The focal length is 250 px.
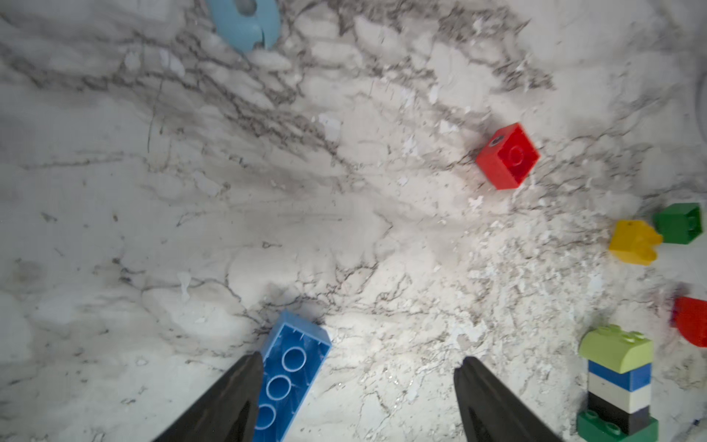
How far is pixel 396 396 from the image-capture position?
18.5 cm

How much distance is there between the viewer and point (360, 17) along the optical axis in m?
0.162

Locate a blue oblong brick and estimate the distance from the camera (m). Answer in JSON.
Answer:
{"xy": [291, 375], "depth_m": 0.145}

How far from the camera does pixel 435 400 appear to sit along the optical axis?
0.195m

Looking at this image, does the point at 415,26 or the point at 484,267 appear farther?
the point at 484,267

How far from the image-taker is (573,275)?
0.775 feet

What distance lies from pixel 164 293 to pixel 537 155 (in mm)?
259

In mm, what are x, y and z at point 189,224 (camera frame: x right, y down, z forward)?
(-94, -1, 139)

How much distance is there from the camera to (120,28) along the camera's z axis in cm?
12.5

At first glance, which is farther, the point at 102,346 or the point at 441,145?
the point at 441,145

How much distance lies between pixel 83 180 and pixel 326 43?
15.0 centimetres

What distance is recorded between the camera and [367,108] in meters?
0.167

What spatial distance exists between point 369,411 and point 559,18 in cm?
34.0

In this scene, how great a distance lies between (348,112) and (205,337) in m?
0.156

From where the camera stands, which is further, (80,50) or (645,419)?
(645,419)

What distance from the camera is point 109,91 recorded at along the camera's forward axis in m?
0.125

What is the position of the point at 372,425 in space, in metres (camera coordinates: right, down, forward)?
(0.011, 0.136, 0.180)

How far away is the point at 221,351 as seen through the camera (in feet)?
0.484
